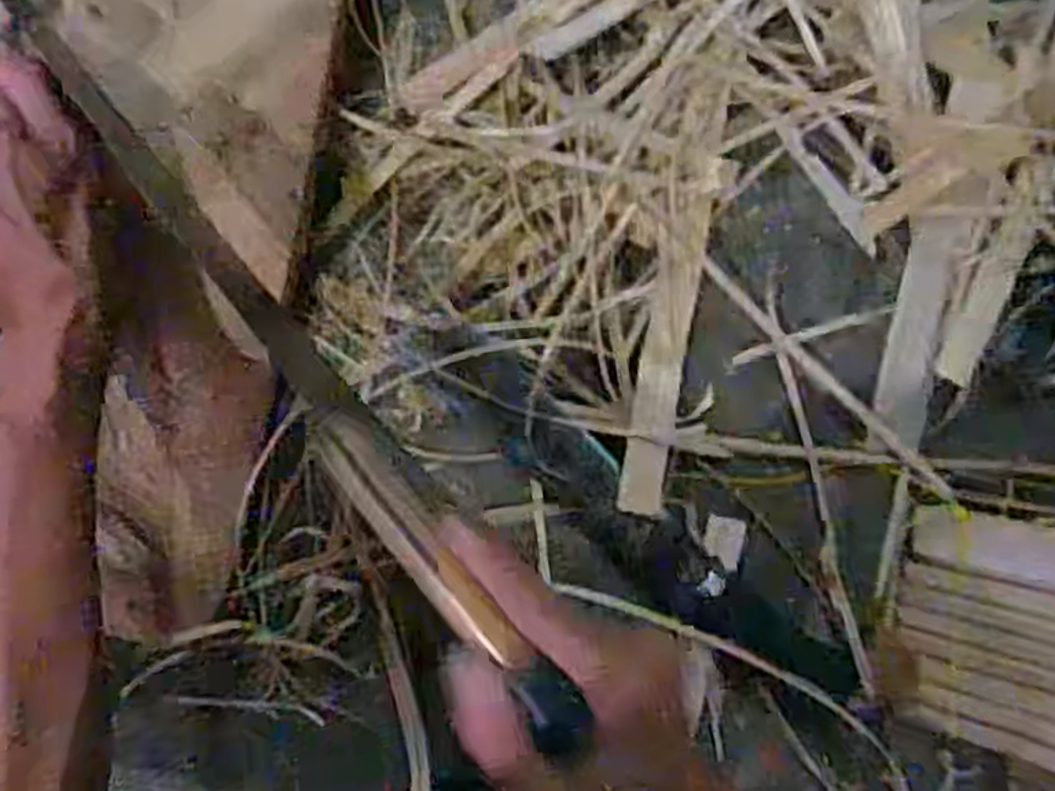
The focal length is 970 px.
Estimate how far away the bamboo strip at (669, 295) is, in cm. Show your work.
Opposite edges: (721, 80), (628, 511)
Real size: about 23.2 cm
Size in the image = sqrt((721 - 628)^2 + (511 - 80)^2) = 441 px
Depth = focal length * real size / size in the image = 970 * 23.2 / 441 = 51.0 cm
